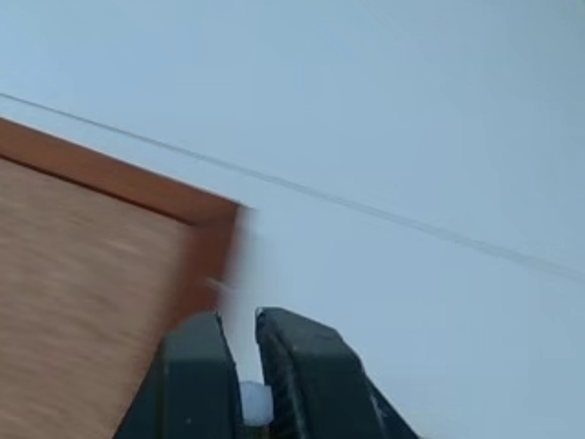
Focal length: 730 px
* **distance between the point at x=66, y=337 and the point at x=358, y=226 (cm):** 11.8
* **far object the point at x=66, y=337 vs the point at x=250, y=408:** point at x=66, y=337
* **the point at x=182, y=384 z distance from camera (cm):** 7.3
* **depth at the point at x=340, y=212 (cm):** 26.8
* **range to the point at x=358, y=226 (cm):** 26.5
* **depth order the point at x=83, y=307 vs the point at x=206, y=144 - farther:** point at x=206, y=144
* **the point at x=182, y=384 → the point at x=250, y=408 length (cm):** 1.1
